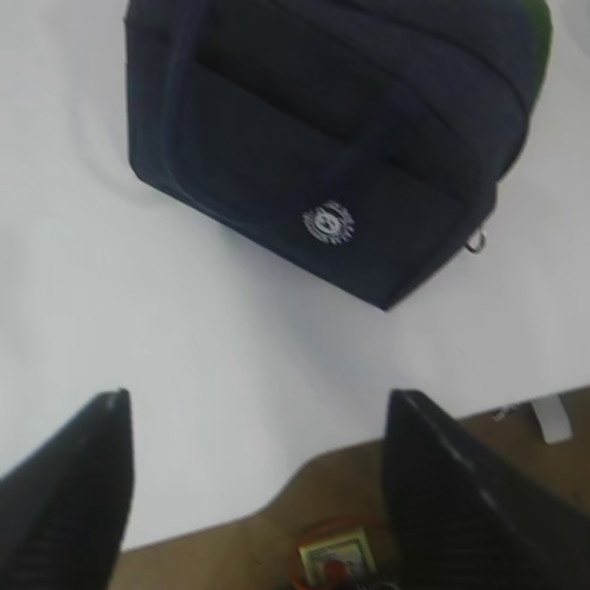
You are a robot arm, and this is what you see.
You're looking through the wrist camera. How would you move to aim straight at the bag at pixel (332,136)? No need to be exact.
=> Right: 4 cm, up: 3 cm.
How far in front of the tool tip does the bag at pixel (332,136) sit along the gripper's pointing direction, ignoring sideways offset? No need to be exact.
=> About 25 cm.
